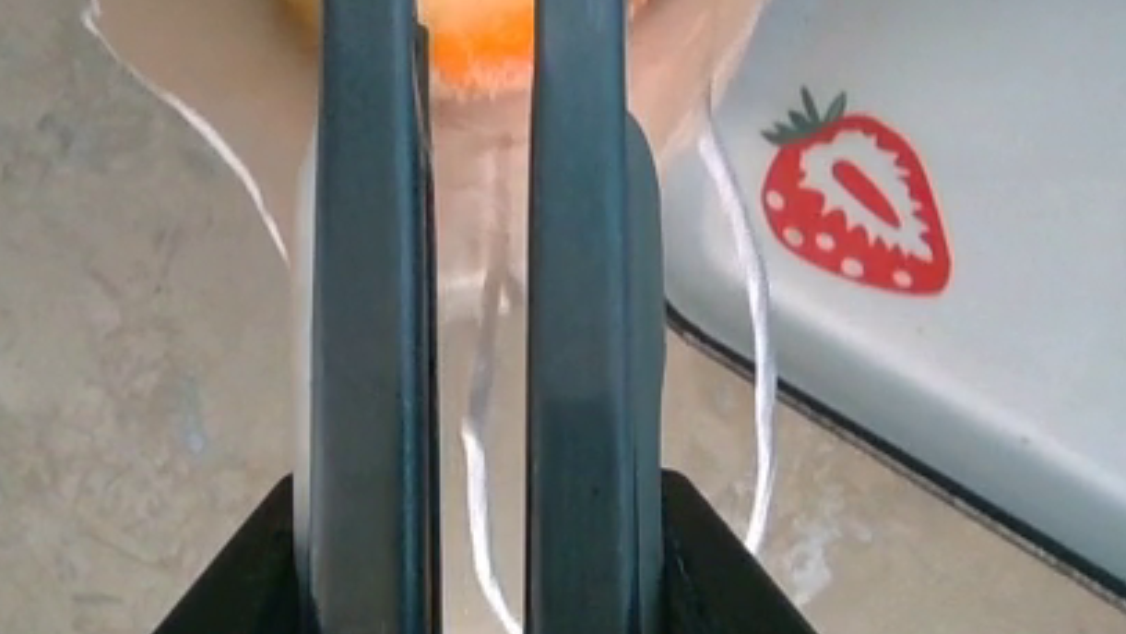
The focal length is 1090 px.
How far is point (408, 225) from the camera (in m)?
0.078
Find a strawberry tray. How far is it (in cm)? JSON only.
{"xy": [1036, 112], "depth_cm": 30.4}
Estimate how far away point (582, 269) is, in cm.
7.9
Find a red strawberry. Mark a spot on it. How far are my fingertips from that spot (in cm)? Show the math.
Where the fingertips would meet: pixel (484, 529), depth ≈ 9.6 cm
Red strawberry: pixel (845, 186), depth ≈ 32.1 cm
Ahead = object depth − fingertip depth = 32.1 − 9.6 = 22.5 cm
Right of the fingertips ≈ 11.0 cm
Down from the fingertips ≈ -2.5 cm
Distance = √(ahead² + right² + down²) = √(22.5² + 11.0² + (-2.5)²) = 25.2 cm
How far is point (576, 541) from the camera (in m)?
0.074
